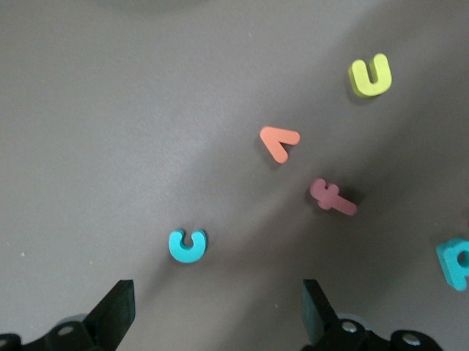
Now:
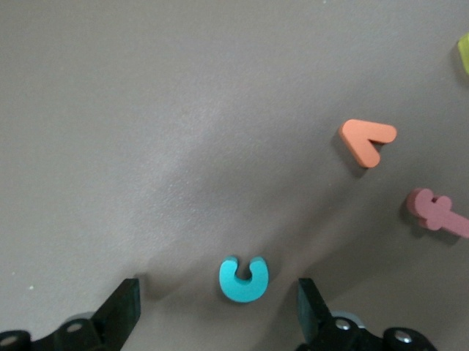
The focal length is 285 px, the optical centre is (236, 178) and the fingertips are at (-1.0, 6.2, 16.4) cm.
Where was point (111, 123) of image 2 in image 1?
[84, 126]
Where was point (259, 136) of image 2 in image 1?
[200, 138]
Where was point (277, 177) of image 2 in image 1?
[214, 169]
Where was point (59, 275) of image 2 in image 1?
[45, 245]
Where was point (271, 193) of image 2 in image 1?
[209, 181]
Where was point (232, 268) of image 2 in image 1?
[178, 237]
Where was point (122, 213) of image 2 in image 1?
[94, 196]
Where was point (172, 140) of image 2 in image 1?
[133, 139]
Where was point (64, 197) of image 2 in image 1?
[48, 183]
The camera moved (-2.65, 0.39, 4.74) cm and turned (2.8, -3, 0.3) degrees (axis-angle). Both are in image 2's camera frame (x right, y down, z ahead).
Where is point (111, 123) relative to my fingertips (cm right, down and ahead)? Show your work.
Same point in image 1: (84, 126)
Lens distortion: small
Corrected for the turn = (84, 126) rotated by (-2.8, 3, -0.3) degrees = (103, 142)
Parallax in y = 142 - 123 = 19 px
Pixels from centre = 142 - 178 = -36 px
Depth = (focal length · move down - pixels from centre · move ahead) / parallax = (285 · 0.39 - (-36) · 4.74) / 19 = (111.15 - (-170.64)) / 19 = 281.79 / 19 = 14.8 cm
Right of the camera = (x - centre x) · depth / focal length = (111 - 236) · 14.8 / 285 = -6.5 cm
Down from the camera = (y - centre y) · depth / focal length = (123 - 178) · 14.8 / 285 = -2.9 cm
Offset = (right, down, depth) - fingertips = (-6.5, -2.9, 14.8) - (-1.0, 6.2, 16.4) = (-5.5, -9.1, -1.6) cm
Is that point where the fingertips would close? no
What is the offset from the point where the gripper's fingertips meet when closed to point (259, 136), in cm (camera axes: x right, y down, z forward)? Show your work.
Same point in image 1: (200, 138)
Lens distortion: small
Corrected for the turn = (200, 138) rotated by (-2.8, 3, -0.3) degrees = (215, 152)
Parallax in x = 215 - 259 = -44 px
Pixels from centre = 215 - 236 = -21 px
Depth = (focal length · move right - pixels from centre · move ahead) / parallax = (285 · (-2.65) - (-21) · 4.74) / (-44) = (-755.25 - (-99.54)) / (-44) = -655.71 / (-44) = 14.9 cm
Right of the camera = (x - centre x) · depth / focal length = (259 - 236) · 14.9 / 285 = 1.2 cm
Down from the camera = (y - centre y) · depth / focal length = (136 - 178) · 14.9 / 285 = -2.2 cm
Offset = (right, down, depth) - fingertips = (1.2, -2.2, 14.9) - (-1.0, 6.2, 16.4) = (2.2, -8.4, -1.5) cm
Is that point where the fingertips would close? no
